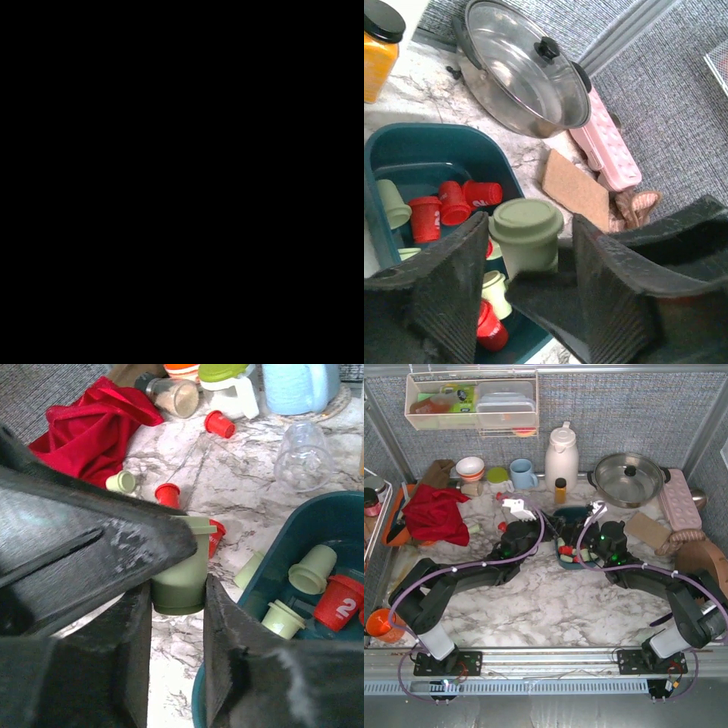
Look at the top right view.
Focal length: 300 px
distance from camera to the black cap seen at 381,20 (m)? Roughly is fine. Estimated at 0.27 m.
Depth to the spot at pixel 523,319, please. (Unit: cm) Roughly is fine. Around 33 cm.
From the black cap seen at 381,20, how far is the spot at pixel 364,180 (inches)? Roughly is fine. Somewhere around 6 in.
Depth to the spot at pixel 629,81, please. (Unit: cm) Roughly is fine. The camera is 72 cm from the spot at pixel 629,81.
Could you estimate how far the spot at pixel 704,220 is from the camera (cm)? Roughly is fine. About 16 cm.
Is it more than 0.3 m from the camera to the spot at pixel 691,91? Yes.
